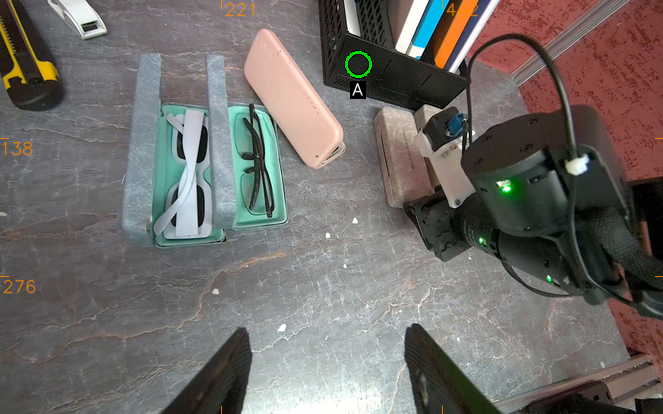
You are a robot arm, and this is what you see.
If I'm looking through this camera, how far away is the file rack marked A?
Around 37.6 centimetres.

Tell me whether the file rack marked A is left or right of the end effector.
Right, judging by the image.

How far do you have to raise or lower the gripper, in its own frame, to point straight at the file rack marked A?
A correction of 10.8 centimetres up.

